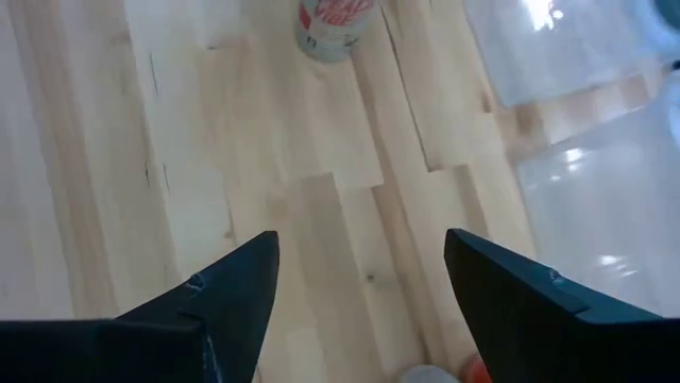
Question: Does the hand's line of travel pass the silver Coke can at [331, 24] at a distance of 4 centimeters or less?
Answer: no

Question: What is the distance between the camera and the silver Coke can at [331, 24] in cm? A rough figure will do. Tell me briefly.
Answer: From the viewpoint of this photo, the silver Coke can at [331, 24] is 27 centimeters away.

